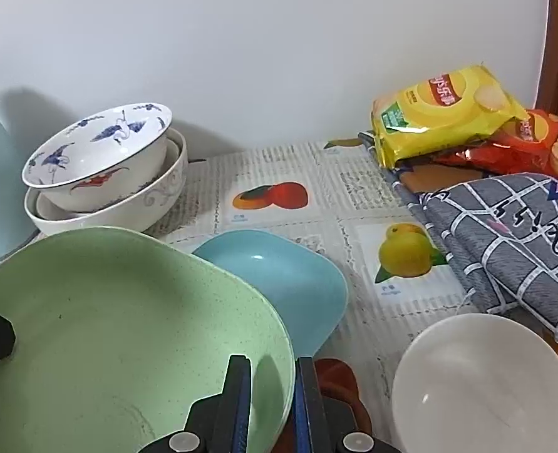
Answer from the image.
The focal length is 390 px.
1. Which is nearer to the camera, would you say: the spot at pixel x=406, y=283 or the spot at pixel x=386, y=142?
spot at pixel x=406, y=283
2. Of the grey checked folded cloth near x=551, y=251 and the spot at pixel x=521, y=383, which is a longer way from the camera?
grey checked folded cloth near x=551, y=251
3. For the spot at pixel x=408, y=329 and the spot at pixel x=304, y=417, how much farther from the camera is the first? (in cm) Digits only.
19.6
